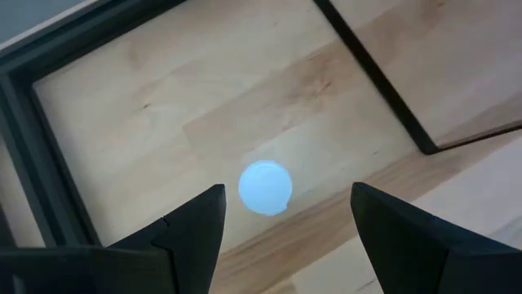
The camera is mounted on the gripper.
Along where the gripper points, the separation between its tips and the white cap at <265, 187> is 0.6 in.
